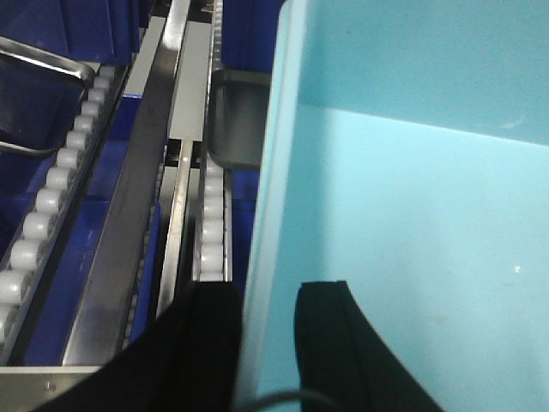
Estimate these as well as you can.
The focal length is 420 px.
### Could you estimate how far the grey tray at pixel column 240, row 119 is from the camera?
About 60.7 cm

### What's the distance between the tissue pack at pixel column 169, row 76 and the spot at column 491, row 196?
No tissue pack in this image

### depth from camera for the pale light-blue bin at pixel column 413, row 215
About 21.5 cm

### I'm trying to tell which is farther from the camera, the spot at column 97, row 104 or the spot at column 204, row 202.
The spot at column 97, row 104

